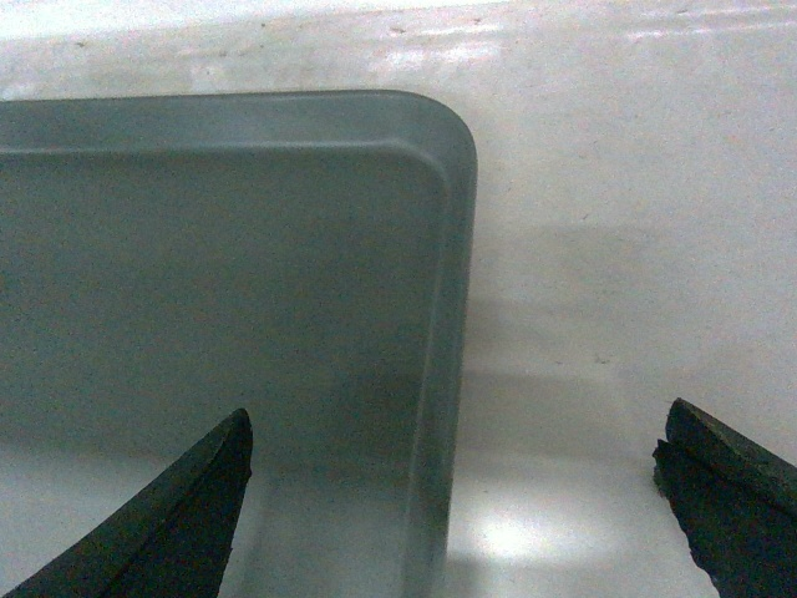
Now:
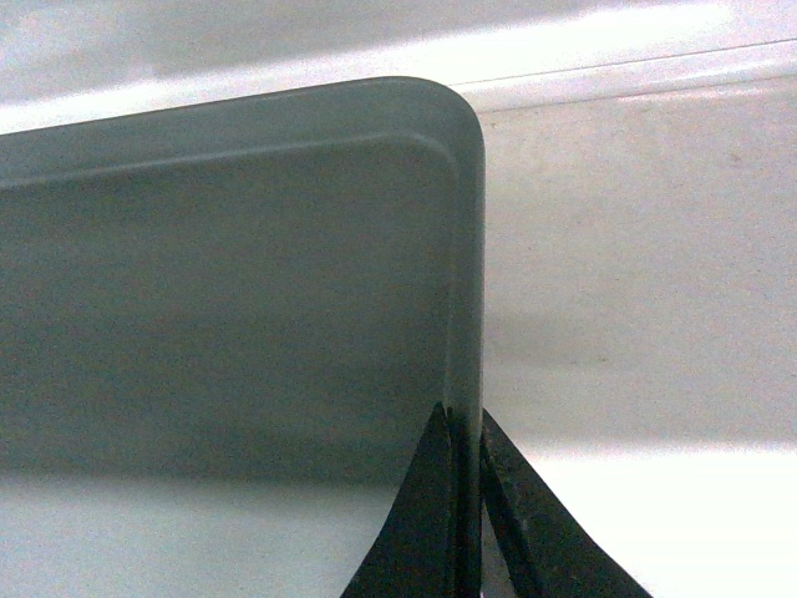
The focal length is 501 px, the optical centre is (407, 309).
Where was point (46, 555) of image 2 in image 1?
out of view
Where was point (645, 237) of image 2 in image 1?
[702, 168]
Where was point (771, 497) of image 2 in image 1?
out of view
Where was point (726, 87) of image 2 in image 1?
out of view
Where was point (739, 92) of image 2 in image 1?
out of view
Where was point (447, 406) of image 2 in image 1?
on the gripper
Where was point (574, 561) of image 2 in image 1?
on the gripper
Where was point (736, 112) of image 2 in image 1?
out of view
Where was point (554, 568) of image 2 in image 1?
on the gripper
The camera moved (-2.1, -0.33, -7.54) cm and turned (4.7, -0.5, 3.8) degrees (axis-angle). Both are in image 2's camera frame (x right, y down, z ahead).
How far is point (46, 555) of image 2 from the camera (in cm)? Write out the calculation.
In image 1: out of view, so can't triangulate
Estimated depth ≈ 10.9 cm
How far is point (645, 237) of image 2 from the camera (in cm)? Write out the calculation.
In image 1: (702, 168)
Lens distortion: small
With the camera's turn undone = (702, 168) rotated by (-4.7, 0.5, -3.8) degrees = (693, 192)
Disparity in x = 693 − 645 = 48 px
Pixels from centre = 693 − 407 = 286 px
Depth = (focal length × move right − pixels from centre × move ahead) / disparity = (501 × (-2.1) − 286 × (-7.54)) / 48 = (-1052.1 − (-2156.44)) / 48 = 1104.34 / 48 = 23.0 cm
